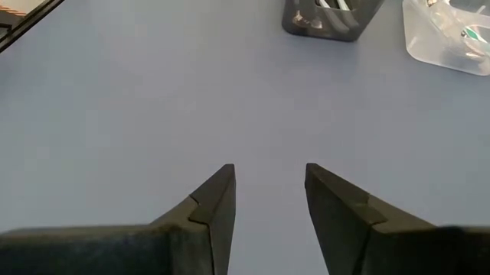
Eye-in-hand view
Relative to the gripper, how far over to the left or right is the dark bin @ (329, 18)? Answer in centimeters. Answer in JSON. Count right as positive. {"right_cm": 11.1}
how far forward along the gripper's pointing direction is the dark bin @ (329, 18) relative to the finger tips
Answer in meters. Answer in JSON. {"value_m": 0.296}
